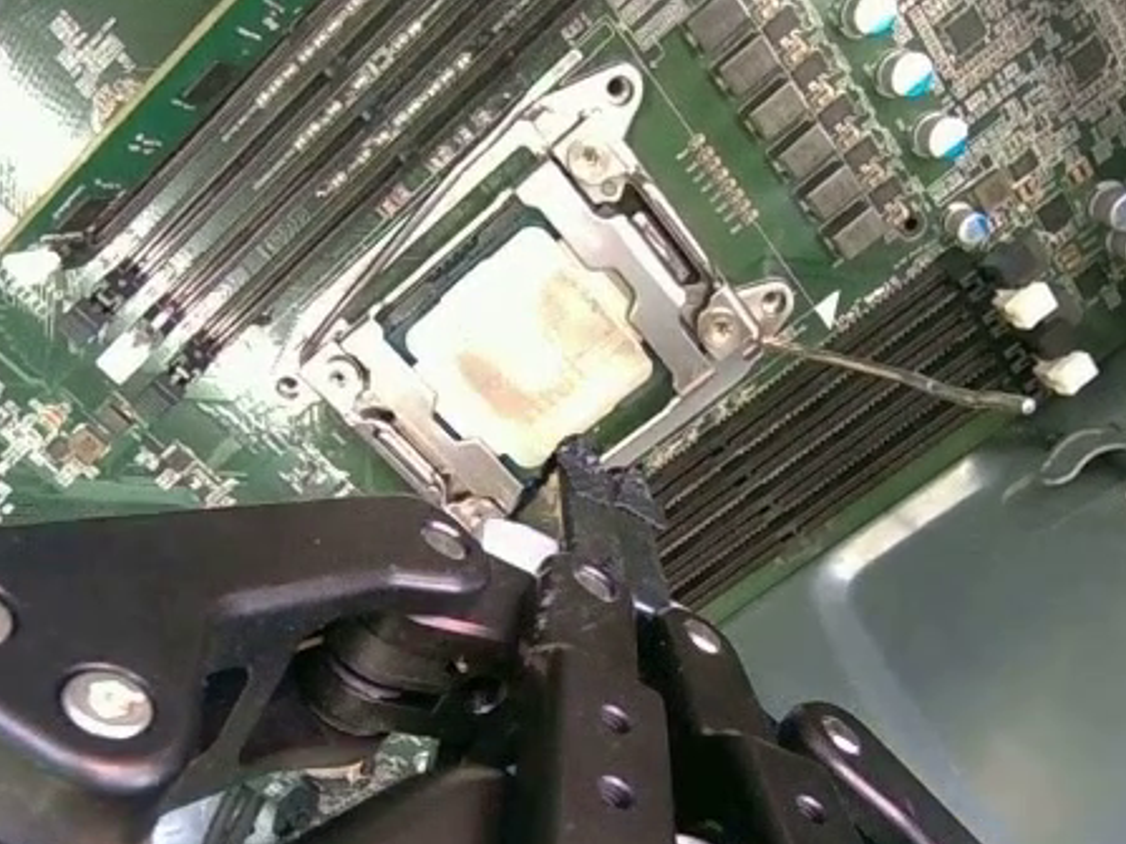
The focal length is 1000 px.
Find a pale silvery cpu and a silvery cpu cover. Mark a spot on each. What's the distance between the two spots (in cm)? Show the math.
Pale silvery cpu: pixel (522, 348), depth ≈ 21.4 cm
Silvery cpu cover: pixel (615, 245), depth ≈ 20.4 cm
Offset in the image plane ≈ 2.7 cm
Depth offset = 21.4 − 20.4 = 1.0 cm
Total distance = √(offset in the image plane² + depth offset²) = √(2.7² + 1.0²) = 2.9 cm
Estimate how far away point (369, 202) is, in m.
0.202
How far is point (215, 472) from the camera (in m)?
0.235
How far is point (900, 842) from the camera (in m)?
0.105
